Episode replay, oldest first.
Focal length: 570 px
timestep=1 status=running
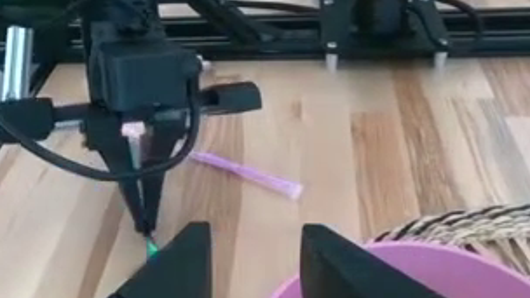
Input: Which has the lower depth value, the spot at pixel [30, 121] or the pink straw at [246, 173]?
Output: the spot at pixel [30, 121]
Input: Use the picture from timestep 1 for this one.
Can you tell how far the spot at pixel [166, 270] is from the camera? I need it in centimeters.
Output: 8.1 cm
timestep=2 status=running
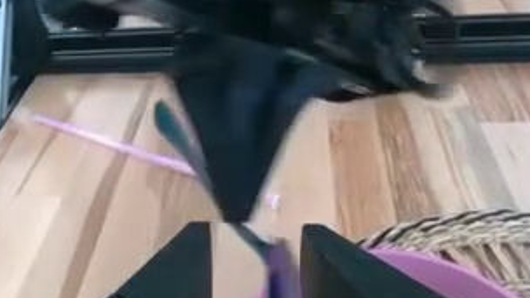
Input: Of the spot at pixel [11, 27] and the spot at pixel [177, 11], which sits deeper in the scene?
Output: the spot at pixel [11, 27]
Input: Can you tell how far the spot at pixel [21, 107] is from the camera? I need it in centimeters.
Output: 58.6 cm
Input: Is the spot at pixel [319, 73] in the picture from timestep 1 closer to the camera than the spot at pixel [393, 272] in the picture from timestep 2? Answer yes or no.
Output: no
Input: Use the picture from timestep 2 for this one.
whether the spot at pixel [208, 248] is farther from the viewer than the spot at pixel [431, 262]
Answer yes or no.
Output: no
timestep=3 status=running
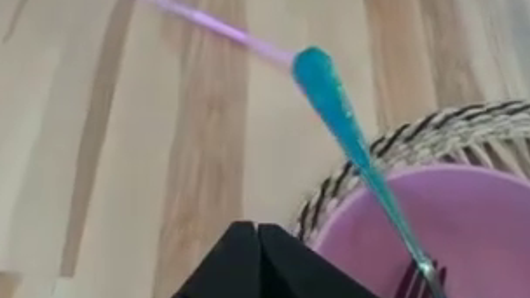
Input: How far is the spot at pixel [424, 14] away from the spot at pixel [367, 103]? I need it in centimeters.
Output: 10.8 cm
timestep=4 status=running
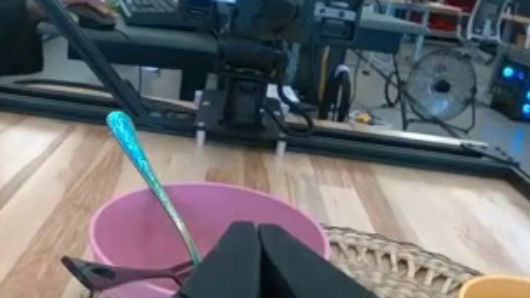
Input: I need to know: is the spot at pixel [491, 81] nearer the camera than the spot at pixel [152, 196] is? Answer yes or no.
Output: no
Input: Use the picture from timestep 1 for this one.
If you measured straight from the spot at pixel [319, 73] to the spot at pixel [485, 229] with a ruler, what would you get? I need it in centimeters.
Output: 24.9 cm
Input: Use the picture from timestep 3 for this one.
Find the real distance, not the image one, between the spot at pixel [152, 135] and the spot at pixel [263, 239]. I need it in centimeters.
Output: 27.7 cm
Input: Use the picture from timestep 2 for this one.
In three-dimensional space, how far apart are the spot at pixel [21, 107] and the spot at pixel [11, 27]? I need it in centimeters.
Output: 9.0 cm
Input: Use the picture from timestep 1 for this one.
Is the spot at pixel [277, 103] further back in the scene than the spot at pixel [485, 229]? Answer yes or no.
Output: yes
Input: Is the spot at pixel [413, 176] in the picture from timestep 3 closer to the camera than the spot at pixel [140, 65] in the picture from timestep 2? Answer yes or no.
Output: yes
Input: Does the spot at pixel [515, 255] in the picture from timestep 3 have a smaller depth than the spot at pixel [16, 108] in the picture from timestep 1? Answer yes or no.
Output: yes
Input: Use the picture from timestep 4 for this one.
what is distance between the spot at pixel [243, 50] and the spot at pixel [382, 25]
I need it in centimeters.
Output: 61.6 cm
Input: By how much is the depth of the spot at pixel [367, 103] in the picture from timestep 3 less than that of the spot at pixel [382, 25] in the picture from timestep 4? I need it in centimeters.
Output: 85.1 cm
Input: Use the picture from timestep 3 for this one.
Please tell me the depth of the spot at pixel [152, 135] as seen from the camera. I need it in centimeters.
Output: 36.4 cm
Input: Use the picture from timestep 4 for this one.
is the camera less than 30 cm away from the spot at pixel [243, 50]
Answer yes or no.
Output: no
